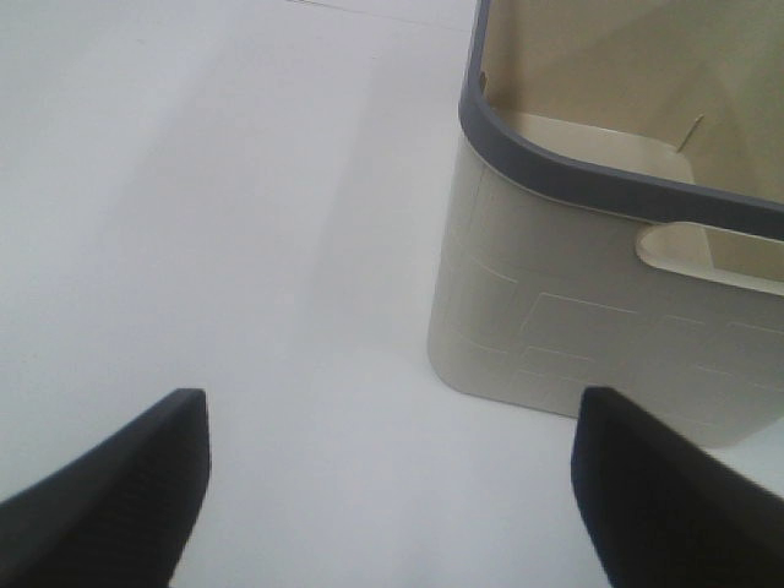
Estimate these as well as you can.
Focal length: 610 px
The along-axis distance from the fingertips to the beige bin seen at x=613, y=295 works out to 15.8 centimeters.
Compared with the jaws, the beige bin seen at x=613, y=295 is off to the right.
